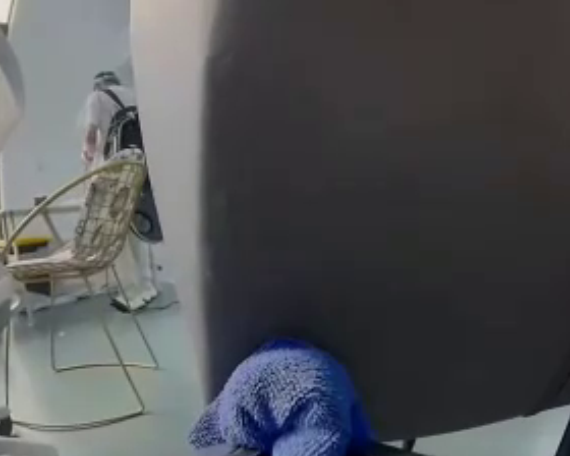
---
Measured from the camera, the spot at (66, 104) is 2.9 m away.
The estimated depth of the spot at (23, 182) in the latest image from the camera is 2.6 m.
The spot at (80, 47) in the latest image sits 2.9 m from the camera.
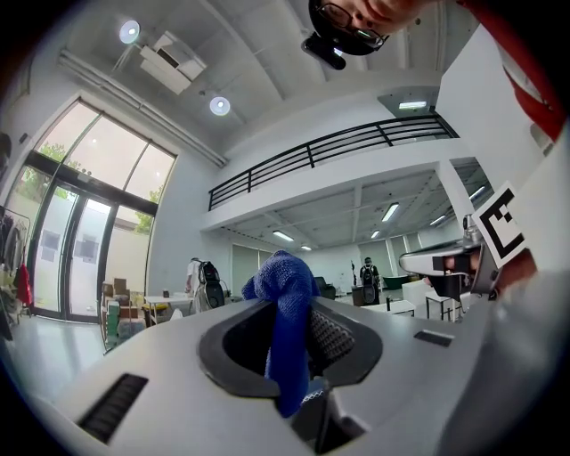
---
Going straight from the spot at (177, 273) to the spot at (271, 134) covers 4.6 m.
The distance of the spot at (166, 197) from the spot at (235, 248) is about 2.8 m.
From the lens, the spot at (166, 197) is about 2.8 m away.
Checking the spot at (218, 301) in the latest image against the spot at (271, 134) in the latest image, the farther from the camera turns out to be the spot at (271, 134) in the latest image.
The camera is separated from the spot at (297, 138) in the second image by 3.0 m.
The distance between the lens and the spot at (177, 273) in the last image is 2.7 m.
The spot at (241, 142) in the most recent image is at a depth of 3.8 m.
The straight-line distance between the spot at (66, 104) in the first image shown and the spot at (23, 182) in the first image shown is 0.9 m.
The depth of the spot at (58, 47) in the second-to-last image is 2.7 m.
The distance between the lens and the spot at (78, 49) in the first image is 2.9 m.
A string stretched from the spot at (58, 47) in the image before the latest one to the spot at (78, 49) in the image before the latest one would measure 0.2 m.
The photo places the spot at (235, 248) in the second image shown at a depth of 4.7 m.
